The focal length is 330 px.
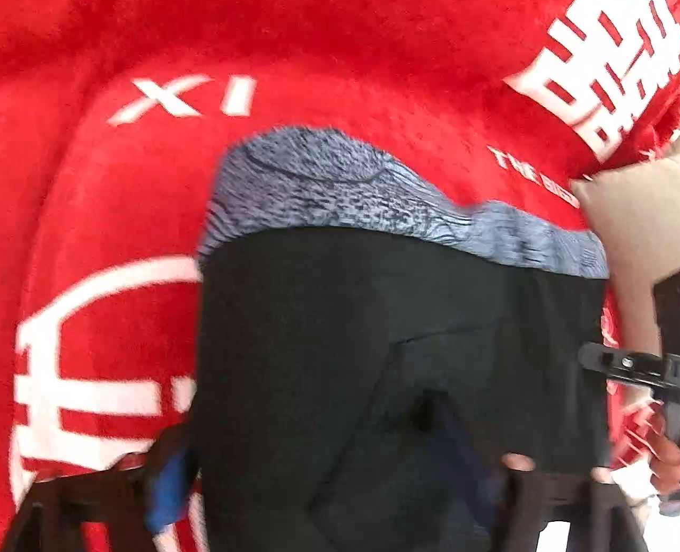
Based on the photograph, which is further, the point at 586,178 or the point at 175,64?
the point at 586,178

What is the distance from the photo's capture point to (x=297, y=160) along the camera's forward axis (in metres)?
0.093

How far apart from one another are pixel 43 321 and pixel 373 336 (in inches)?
7.06

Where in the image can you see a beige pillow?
(650,220)

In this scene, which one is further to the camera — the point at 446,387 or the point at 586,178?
the point at 586,178

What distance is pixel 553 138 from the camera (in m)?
0.372

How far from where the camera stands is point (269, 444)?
2.90 inches

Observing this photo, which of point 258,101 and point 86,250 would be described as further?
point 258,101

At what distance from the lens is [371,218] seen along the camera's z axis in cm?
9.1

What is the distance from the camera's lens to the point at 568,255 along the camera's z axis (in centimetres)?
17.1

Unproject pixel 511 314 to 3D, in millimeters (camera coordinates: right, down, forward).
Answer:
(82, 17, 141)

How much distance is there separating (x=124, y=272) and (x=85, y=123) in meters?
0.142

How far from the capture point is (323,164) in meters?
0.093

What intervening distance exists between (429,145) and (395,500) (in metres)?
0.273

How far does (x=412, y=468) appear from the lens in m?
0.091

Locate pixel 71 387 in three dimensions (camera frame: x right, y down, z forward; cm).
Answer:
(-13.8, 5.4, 12.0)

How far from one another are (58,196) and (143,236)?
0.276ft

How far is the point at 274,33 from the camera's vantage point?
0.671 feet
